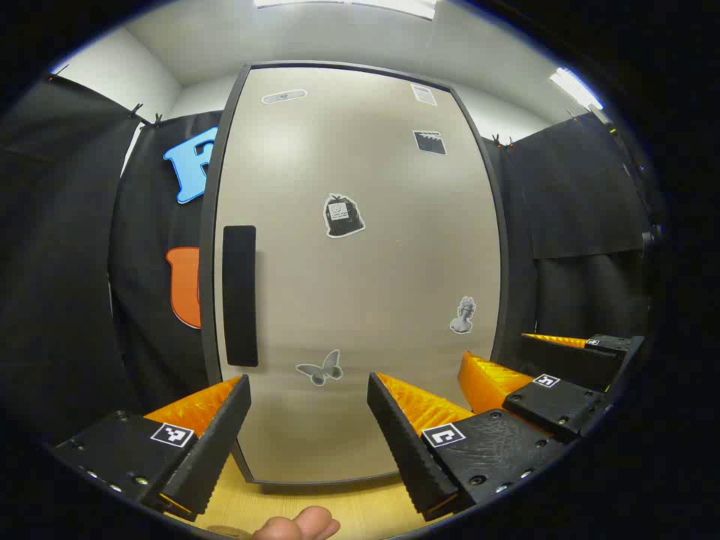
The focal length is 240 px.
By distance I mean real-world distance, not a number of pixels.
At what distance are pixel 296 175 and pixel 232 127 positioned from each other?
0.425 feet

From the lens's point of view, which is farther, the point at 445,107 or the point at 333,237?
the point at 445,107

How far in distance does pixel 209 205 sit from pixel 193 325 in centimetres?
60.5

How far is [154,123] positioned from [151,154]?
259 millimetres

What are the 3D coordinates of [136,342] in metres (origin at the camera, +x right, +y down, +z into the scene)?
(-0.765, 0.297, 0.531)

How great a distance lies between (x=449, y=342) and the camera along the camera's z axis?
28.8 cm

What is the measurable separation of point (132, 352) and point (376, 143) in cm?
101.3

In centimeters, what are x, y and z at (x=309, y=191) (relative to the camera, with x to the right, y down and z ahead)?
(-5.4, -10.0, 25.1)

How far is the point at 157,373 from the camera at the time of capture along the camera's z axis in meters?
0.551

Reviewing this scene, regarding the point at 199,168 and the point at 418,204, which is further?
the point at 199,168

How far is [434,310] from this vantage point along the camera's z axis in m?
0.283

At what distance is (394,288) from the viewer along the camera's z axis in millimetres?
270

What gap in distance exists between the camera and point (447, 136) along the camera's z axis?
1.018ft

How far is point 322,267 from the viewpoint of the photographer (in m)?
0.251

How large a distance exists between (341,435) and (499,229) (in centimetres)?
39.7

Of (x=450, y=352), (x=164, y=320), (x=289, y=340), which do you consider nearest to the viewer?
(x=289, y=340)

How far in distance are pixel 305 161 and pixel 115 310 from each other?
874 mm

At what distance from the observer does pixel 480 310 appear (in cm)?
30.1

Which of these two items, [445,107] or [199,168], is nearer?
[445,107]

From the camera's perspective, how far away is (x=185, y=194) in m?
0.665

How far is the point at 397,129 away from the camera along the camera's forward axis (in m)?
0.287

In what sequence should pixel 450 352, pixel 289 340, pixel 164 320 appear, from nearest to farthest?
pixel 289 340
pixel 450 352
pixel 164 320

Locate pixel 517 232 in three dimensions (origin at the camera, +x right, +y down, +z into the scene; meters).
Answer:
(0.838, -0.216, 1.055)
